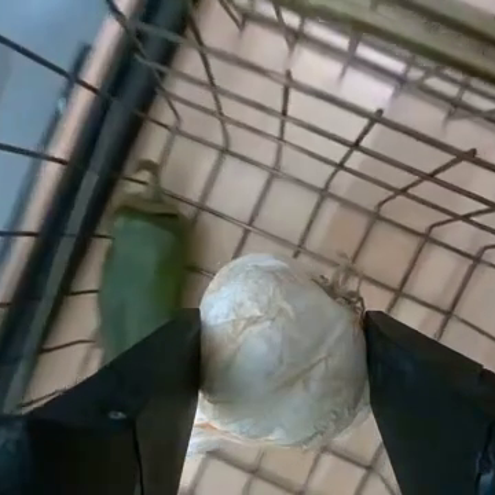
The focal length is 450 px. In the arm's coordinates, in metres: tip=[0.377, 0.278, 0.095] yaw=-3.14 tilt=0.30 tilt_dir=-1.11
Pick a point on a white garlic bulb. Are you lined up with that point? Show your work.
White garlic bulb: at (282, 349)
Going straight down, the gripper lands at: (286, 329)
Gap right in the picture ≈ 0.000 m
Gap up in the picture ≈ -0.001 m
Picture right, in the arm's axes = (cos(yaw), sin(yaw)) = (cos(-3.14), sin(-3.14)) = (-1.000, -0.002)
Picture up, in the arm's axes = (-sin(yaw), cos(yaw)) = (0.002, -1.000)
Move = gap right * picture right + gap up * picture up = 0.000 * (-1.000, -0.002) + (-0.001) * (0.002, -1.000) = (0.000, 0.001) m
Goal = tip + move = (0.377, 0.278) + (0.000, 0.001) = (0.377, 0.279) m
Distance to move = sqrt(0.000^2 + 0.001^2) = 0.001 m
Lined up (within 0.02 m)? 0.001 < 0.02, so yes
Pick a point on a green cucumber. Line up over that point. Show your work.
Green cucumber: at (140, 277)
Going straight down, the gripper lands at: (286, 329)
Gap right in the picture ≈ -0.065 m
Gap up in the picture ≈ 0.002 m
Picture right, in the arm's axes = (cos(yaw), sin(yaw)) = (cos(-3.14), sin(-3.14)) = (-1.000, -0.002)
Picture up, in the arm's axes = (-sin(yaw), cos(yaw)) = (0.002, -1.000)
Move = gap right * picture right + gap up * picture up = -0.065 * (-1.000, -0.002) + 0.002 * (0.002, -1.000) = (0.065, -0.002) m
Goal = tip + move = (0.377, 0.278) + (0.065, -0.002) = (0.442, 0.276) m
Distance to move = sqrt(0.065^2 + (-0.002)^2) = 0.065 m
Already lined up (within 0.02 m)? 0.065 >= 0.02, so no
